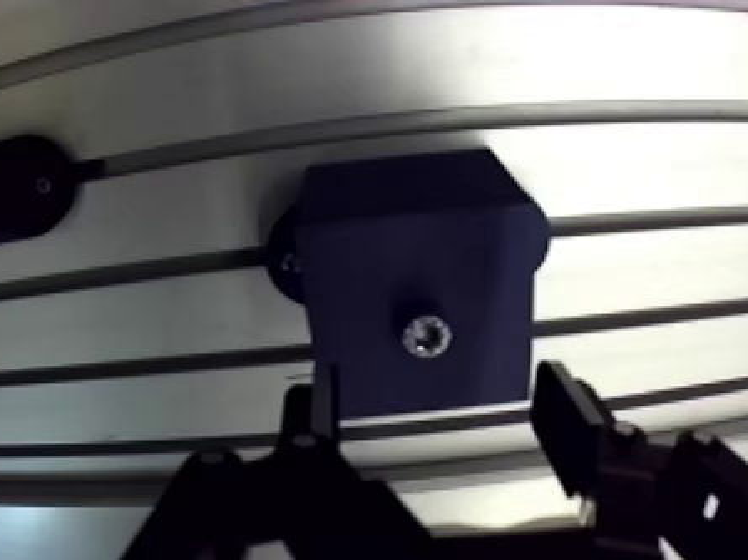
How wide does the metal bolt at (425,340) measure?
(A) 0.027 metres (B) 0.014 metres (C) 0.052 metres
B
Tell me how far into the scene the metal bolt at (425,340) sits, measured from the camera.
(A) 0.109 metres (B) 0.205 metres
B
